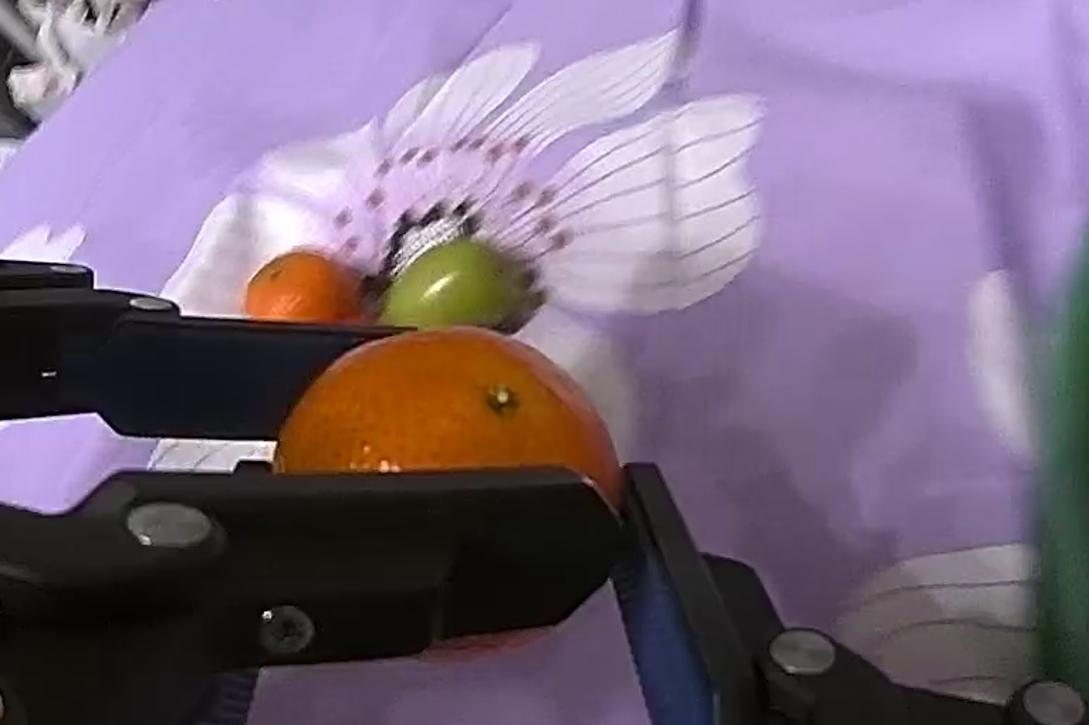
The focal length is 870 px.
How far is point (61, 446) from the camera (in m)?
0.319
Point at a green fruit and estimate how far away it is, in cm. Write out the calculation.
Position in the image: (463, 281)
Edge pixels: (391, 282), (523, 284)
Size in pixels = sqrt((523 - 391)^2 + (284 - 282)^2) = 132 px
True size ≈ 4.4 cm
Depth = focal length * true size / size in pixels = 870 * 4.4 / 132 = 29.0 cm
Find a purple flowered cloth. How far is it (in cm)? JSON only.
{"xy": [794, 121], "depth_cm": 26.0}
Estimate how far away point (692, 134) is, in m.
0.274
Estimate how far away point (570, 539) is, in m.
0.089
